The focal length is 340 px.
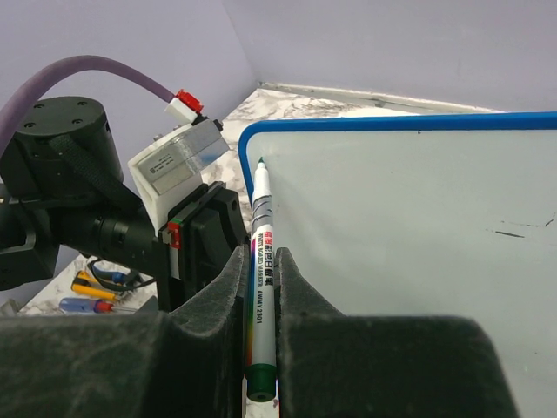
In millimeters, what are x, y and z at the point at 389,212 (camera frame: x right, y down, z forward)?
(59, 0, 185)

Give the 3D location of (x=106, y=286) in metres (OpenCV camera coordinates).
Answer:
(-0.292, 0.124, 0.565)

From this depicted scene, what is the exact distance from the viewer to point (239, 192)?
0.62 meters

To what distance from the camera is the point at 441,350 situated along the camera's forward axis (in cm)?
3.2

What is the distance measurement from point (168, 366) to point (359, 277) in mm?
187

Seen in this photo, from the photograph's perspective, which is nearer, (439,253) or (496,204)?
(496,204)

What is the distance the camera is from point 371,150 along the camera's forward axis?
0.17m

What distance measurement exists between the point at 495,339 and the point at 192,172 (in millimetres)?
197

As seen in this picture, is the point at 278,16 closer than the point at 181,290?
No

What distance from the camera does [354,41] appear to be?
61.6 centimetres

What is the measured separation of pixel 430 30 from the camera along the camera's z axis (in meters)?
0.51

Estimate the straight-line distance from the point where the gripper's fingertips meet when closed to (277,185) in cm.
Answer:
7.1

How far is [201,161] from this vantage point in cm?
19.4

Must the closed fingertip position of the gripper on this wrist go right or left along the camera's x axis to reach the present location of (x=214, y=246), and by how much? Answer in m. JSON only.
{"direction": "left", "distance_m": 0.039}

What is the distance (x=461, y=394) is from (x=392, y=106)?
67.2 cm

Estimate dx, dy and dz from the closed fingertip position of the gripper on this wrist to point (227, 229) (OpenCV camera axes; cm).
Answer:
(-3.4, -0.6, 10.2)

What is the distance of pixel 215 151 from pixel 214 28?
0.69 meters

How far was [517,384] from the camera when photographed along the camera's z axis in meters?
0.20

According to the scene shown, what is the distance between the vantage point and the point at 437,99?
23.42 inches

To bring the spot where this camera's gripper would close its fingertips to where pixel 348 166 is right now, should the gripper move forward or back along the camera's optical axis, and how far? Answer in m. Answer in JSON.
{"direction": "forward", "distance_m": 0.033}

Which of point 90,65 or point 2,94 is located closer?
point 90,65

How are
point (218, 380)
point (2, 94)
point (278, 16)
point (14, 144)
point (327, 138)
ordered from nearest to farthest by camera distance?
point (218, 380) < point (327, 138) < point (14, 144) < point (2, 94) < point (278, 16)

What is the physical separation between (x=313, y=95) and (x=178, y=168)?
61.9 cm

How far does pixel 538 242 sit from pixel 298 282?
4.91 inches

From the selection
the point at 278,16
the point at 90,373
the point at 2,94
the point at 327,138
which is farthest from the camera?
the point at 278,16

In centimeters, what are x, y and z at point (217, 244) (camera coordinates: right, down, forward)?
(-4.3, 2.2, 23.2)

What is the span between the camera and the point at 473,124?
0.469 feet
